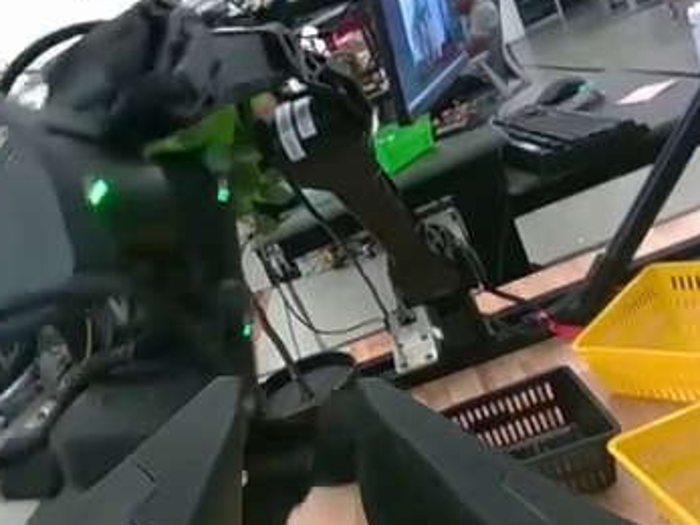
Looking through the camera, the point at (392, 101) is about 1.10 meters away.
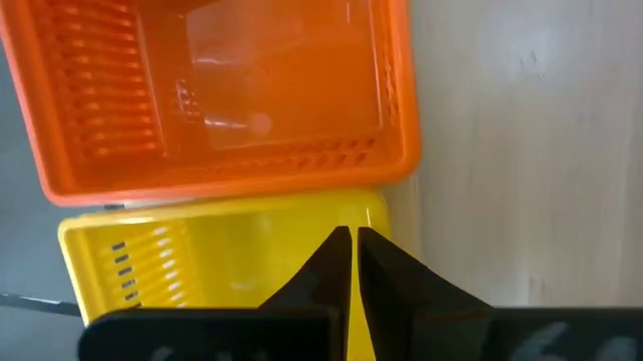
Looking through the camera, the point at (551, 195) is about 0.20 meters away.
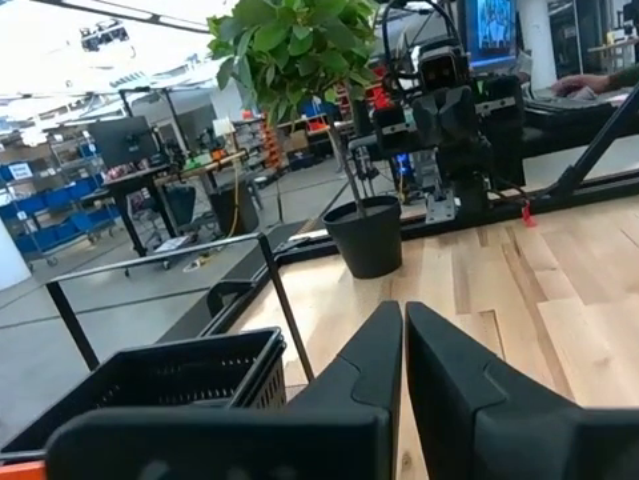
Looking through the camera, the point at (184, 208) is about 4.18 meters away.
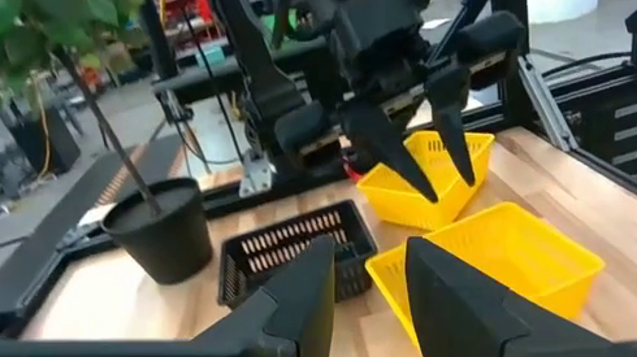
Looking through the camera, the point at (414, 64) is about 0.28 meters away.
